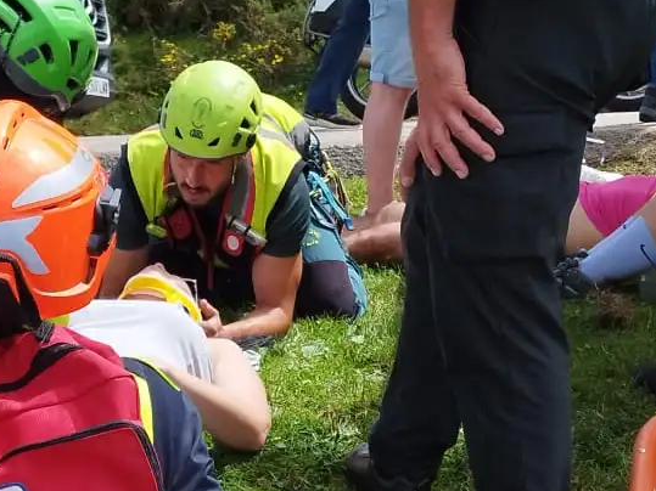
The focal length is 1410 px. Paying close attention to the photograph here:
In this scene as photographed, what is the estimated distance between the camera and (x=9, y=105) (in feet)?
7.27

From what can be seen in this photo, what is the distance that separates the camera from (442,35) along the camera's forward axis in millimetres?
2422

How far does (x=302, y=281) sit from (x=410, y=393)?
6.17 feet

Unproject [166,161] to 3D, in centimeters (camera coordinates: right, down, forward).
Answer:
(-54, -28, 465)

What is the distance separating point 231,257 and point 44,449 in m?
2.83

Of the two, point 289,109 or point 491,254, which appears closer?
point 491,254

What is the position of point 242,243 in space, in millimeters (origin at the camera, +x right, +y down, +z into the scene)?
(-282, -6, 4653)

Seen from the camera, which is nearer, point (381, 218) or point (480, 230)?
point (480, 230)

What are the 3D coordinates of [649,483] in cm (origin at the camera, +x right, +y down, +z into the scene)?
(58, 43, 263)

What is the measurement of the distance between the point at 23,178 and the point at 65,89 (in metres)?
0.86

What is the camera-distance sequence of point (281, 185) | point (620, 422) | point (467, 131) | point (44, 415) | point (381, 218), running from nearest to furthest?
point (44, 415) < point (467, 131) < point (620, 422) < point (281, 185) < point (381, 218)

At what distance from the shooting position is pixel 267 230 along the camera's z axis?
4585 mm

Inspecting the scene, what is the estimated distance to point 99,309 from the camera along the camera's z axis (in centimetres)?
355

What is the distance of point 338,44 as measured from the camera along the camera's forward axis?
25.1 ft

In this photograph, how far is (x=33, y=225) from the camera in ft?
6.60

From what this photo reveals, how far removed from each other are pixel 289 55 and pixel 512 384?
7.89 metres

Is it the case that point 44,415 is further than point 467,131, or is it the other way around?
point 467,131

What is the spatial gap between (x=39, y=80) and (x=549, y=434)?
3.95ft

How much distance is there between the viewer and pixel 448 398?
3020 millimetres

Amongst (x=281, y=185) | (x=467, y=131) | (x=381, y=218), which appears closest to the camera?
(x=467, y=131)

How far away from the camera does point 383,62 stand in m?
5.18

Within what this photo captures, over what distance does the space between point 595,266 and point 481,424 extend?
223 cm

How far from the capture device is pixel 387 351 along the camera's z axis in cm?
449
